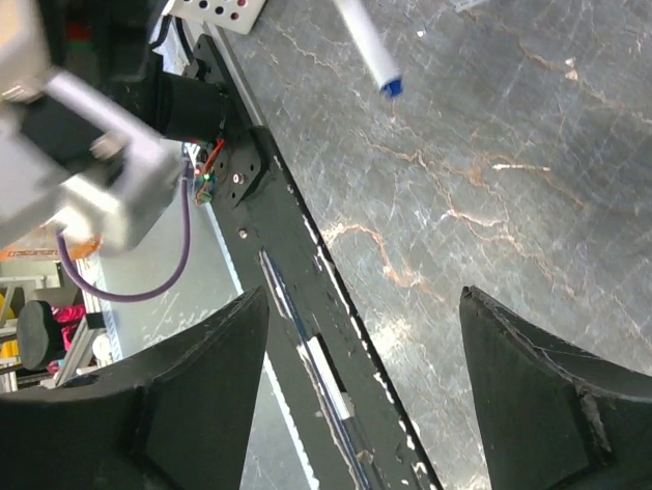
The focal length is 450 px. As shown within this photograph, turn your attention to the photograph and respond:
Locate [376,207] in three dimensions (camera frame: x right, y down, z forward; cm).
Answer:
(3.8, -2.7, 32.4)

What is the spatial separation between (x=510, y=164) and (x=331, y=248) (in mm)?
159

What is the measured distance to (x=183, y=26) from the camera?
0.56 meters

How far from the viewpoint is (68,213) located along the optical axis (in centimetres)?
12.1

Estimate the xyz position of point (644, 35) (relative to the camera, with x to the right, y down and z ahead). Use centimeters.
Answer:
(15.0, -9.9, 19.6)

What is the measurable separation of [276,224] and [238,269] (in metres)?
0.07

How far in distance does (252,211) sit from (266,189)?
1.18 inches

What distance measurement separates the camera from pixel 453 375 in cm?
27.6

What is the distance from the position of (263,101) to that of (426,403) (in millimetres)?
305

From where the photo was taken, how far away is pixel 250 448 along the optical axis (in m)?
0.44

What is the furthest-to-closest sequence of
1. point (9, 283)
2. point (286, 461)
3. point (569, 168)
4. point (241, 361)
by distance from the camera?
point (9, 283)
point (286, 461)
point (569, 168)
point (241, 361)

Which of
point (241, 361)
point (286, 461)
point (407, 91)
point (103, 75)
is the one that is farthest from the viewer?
point (286, 461)

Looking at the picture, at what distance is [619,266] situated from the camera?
0.20 m

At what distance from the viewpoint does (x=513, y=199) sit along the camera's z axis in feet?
0.81

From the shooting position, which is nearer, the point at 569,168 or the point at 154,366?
the point at 154,366

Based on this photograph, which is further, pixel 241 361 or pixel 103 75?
pixel 103 75

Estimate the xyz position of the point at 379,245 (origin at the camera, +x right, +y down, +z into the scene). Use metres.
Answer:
(0.040, 0.000, 0.322)

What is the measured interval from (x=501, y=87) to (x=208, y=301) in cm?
37.4

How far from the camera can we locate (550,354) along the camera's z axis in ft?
0.28

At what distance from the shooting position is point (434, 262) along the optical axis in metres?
0.29

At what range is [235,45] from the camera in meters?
0.47

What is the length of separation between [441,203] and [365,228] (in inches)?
2.71

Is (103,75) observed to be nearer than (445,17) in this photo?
Yes
